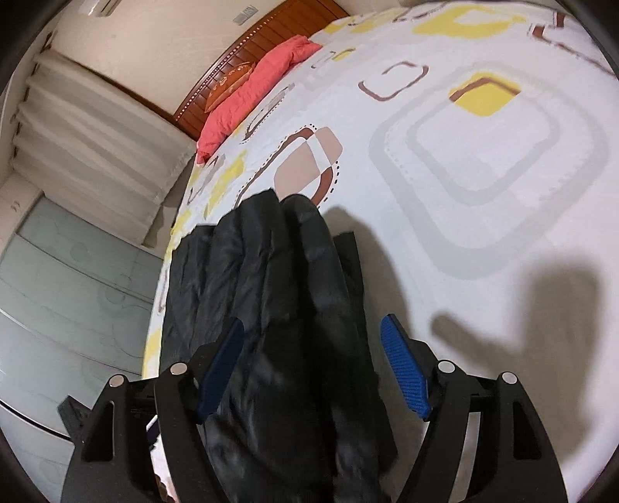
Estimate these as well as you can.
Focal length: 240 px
Tell me the distance from the viewpoint to the spot at pixel (351, 194).
=> 242 mm
Along the viewing direction, how far away is the spot at pixel (124, 169)?
=> 1332 mm
Would you say the spot at pixel (241, 266) is behind the spot at pixel (326, 409), depth-wise, from the camera's view?
=> Yes
Work out how far the spot at pixel (248, 251) is from the camera's viewpoint.
=> 165 mm
